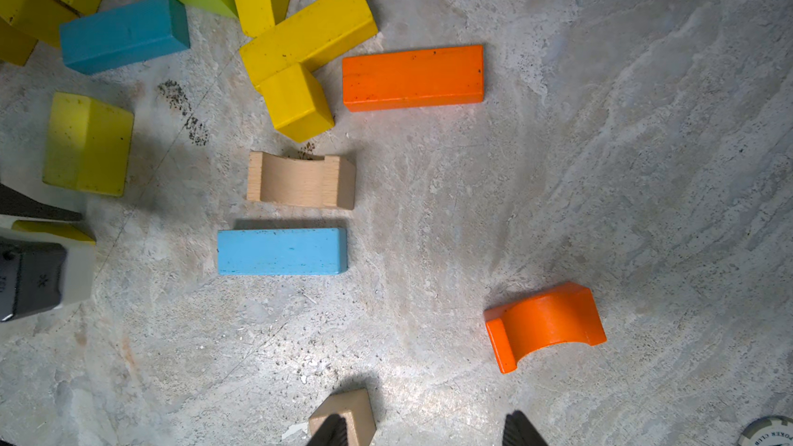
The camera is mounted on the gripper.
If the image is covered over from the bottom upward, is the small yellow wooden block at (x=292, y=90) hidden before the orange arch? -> no
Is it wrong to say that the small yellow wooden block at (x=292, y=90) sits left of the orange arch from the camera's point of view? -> no
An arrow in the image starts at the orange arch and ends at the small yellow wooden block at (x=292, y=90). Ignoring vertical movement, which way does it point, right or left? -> left
